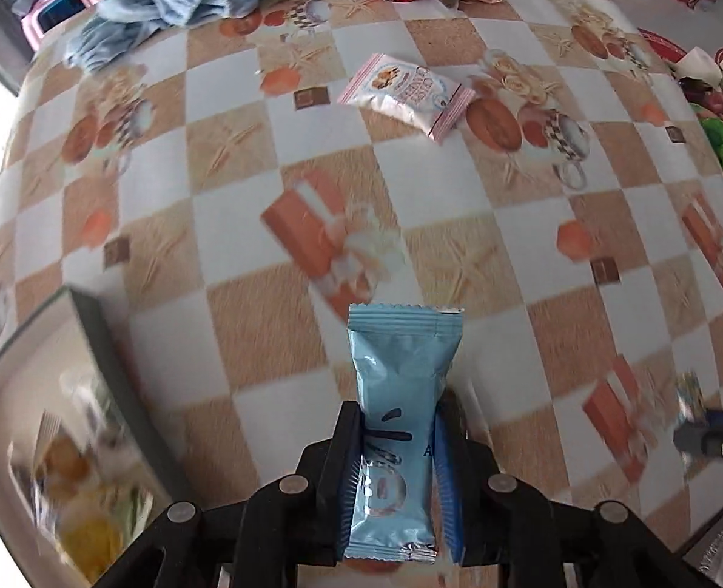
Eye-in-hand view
Less than 10 cm from the camera: is that where pixel <623, 263> is?
[a] No
[b] Yes
a

Estimate depth: pixel <232, 320>.
[a] 21.8 cm
[b] 47.4 cm
a

Estimate the camera's range to pixel <409, 203>.
[a] 70.4 cm
[b] 40.6 cm
[c] 13.5 cm
[d] 23.4 cm
d

Judge whether pixel <312, 130> lies more than 50 cm away from the camera.
[a] No
[b] Yes
a

Along the viewing direction, how far away is pixel <302, 319>?
[a] 11.2 cm
[b] 21.9 cm
b

Say the depth of pixel <435, 423>.
[a] 11.3 cm
[b] 22.9 cm
a

